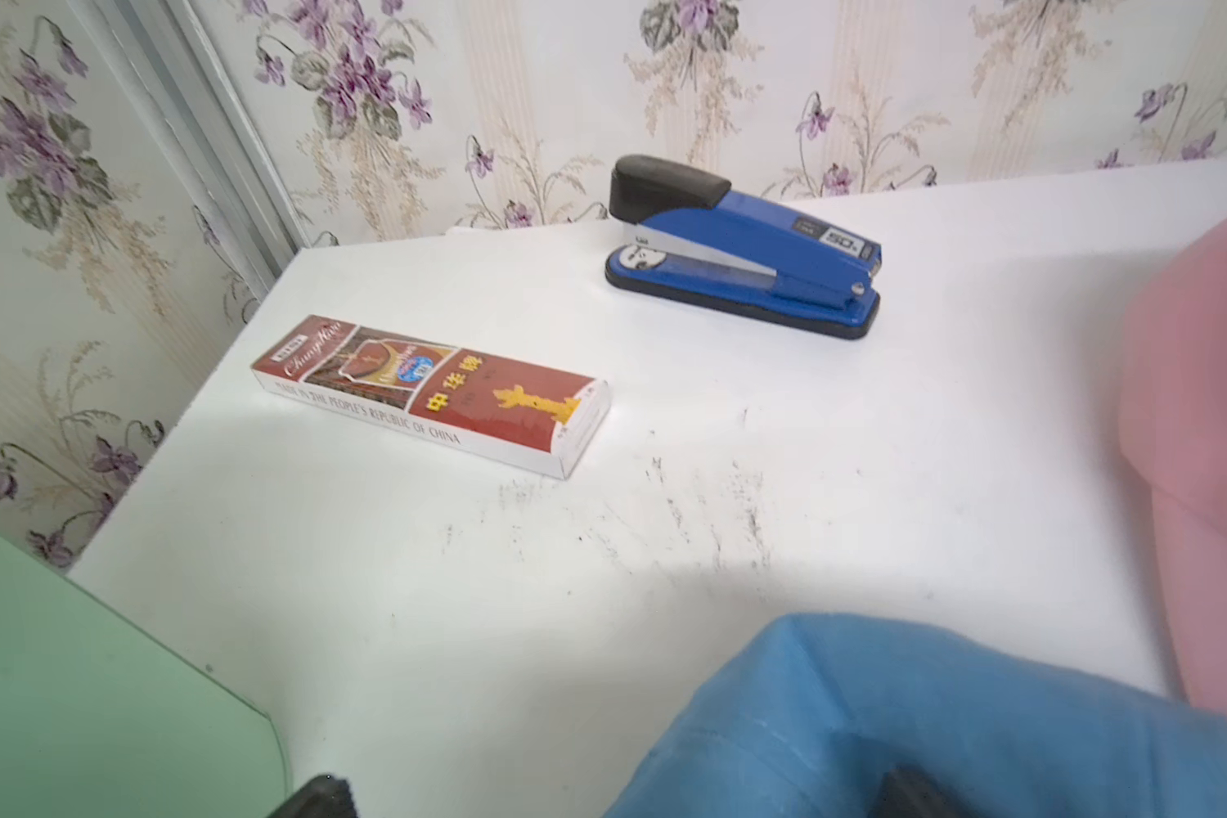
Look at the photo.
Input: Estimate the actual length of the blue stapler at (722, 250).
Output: 137 millimeters
